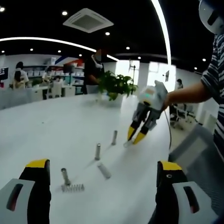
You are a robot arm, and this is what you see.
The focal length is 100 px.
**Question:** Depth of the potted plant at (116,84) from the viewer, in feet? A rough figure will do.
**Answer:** Around 3 feet.

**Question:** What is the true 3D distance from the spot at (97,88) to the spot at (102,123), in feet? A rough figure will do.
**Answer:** Around 4 feet.

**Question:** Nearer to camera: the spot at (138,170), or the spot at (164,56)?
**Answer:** The spot at (138,170).

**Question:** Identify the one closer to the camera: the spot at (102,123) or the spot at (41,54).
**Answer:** The spot at (102,123).

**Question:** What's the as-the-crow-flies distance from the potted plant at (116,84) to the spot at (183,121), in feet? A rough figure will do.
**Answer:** Around 12 feet.

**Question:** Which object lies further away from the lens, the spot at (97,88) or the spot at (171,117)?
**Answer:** The spot at (171,117).

